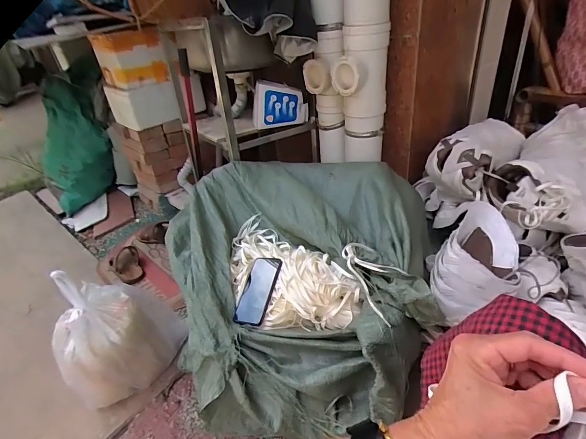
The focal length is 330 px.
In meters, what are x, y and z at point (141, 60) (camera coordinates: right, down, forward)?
(-0.555, -0.585, 1.224)

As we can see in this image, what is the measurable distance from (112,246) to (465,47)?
146.7 centimetres

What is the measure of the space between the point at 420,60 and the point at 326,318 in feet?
2.276

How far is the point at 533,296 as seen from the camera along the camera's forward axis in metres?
0.641

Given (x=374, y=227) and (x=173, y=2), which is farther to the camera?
(x=173, y=2)

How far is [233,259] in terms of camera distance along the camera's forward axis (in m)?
0.828

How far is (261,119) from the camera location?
3.566 feet

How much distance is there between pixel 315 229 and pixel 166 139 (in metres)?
0.943

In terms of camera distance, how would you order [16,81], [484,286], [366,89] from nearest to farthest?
[484,286] → [366,89] → [16,81]

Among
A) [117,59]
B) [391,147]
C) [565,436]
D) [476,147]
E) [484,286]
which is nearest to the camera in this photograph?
[565,436]

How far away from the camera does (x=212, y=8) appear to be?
120.2 cm

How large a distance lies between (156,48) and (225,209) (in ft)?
2.481

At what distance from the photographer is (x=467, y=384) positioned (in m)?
0.256

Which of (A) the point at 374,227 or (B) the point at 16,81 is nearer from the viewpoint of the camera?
(A) the point at 374,227

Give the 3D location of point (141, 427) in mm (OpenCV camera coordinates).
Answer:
(-352, 485, 778)

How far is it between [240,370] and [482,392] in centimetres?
51.9

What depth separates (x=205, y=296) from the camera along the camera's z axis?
0.734m

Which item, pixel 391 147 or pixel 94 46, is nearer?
pixel 391 147

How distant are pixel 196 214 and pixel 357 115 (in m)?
0.515

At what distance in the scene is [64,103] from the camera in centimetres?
157.7

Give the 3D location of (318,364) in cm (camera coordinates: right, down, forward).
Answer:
(5.3, 30.1, 69.4)

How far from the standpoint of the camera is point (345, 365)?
643 mm

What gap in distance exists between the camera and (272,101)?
1038mm
